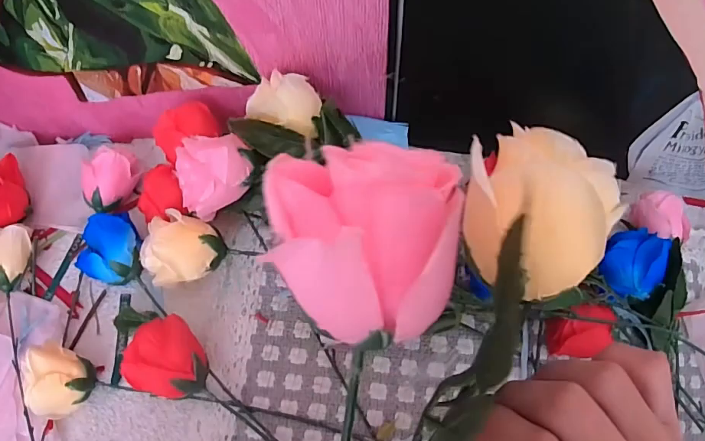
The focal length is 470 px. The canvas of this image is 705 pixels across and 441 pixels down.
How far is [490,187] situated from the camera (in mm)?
146

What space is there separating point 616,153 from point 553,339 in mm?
216

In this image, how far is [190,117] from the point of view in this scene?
1.147 ft

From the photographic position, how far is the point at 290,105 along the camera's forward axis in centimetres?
31.2

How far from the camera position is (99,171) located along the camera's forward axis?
1.196 feet

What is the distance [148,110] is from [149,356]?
0.763ft

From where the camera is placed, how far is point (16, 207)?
35.6 centimetres

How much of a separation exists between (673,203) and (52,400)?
0.532 meters

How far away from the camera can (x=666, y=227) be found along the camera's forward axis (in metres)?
0.338

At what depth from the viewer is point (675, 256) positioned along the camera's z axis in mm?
314

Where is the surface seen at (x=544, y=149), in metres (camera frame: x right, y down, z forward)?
(0.060, -0.024, 0.139)

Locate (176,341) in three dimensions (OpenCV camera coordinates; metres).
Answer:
(-0.118, 0.079, 0.292)

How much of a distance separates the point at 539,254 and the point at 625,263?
9.57 inches

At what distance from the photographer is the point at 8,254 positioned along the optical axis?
1.084 ft

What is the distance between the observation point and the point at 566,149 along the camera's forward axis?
0.138 m

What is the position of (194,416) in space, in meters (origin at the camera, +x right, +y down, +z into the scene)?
(-0.116, 0.143, 0.313)
